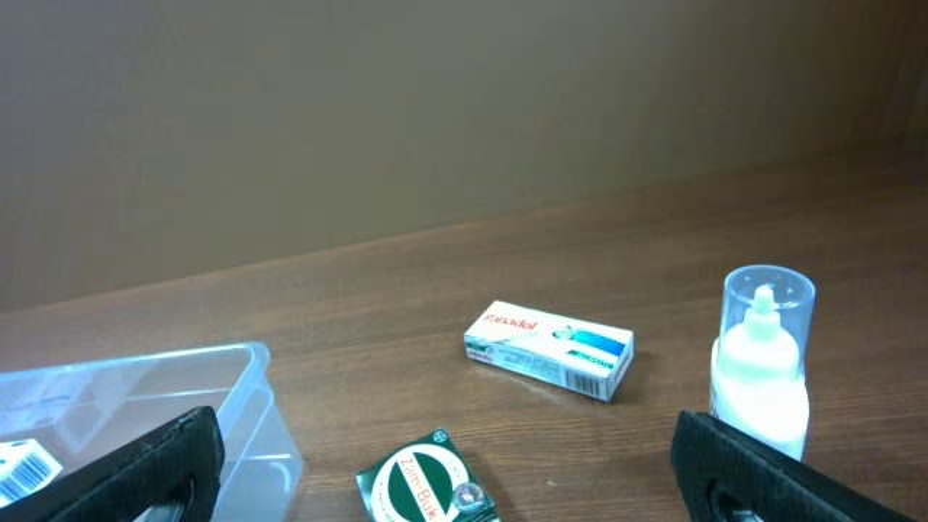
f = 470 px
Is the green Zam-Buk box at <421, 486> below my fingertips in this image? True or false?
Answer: True
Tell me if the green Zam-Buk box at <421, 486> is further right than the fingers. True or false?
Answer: False
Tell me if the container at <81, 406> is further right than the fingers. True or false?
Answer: False
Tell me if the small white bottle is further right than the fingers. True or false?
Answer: True
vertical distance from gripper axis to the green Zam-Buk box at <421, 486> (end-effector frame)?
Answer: 153mm down
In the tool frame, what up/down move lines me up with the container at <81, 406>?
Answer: 176mm down
